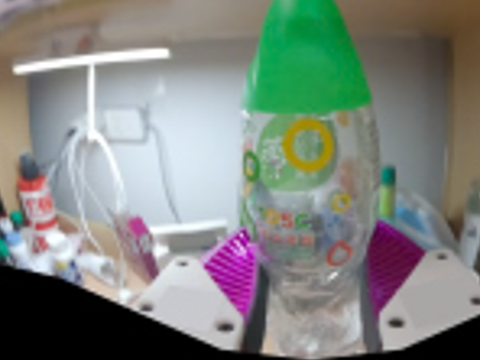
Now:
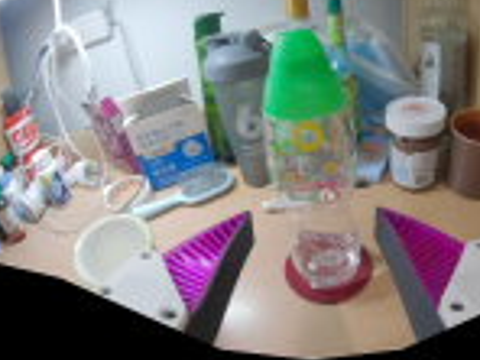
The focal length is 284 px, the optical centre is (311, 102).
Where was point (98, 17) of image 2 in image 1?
[134, 117]
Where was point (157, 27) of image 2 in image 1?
[196, 147]
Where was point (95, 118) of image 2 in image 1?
[121, 230]
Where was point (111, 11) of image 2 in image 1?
[148, 113]
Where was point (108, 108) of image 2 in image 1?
[137, 227]
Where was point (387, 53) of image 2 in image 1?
[432, 222]
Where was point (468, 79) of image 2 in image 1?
out of view
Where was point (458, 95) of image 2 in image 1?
out of view
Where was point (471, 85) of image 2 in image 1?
out of view
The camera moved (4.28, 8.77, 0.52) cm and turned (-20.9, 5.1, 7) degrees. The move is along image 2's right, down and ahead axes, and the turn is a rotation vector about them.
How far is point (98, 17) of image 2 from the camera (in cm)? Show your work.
Same point in image 1: (134, 117)
Lens distortion: too large to triangulate
Estimated depth ~ 48.7 cm
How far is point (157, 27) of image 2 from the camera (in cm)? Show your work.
Same point in image 1: (196, 147)
Lens distortion: too large to triangulate
Estimated depth ~ 54.9 cm
